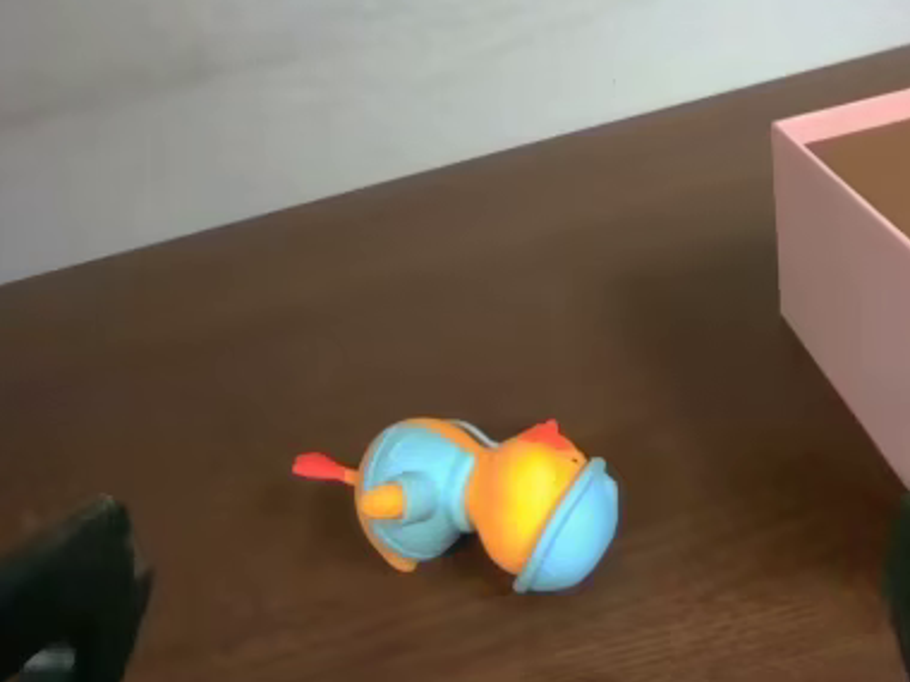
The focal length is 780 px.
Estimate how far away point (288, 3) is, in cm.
55.8
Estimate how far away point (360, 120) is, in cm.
60.6
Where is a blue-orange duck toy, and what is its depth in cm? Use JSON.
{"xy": [446, 484], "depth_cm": 27.7}
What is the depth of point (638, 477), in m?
0.32
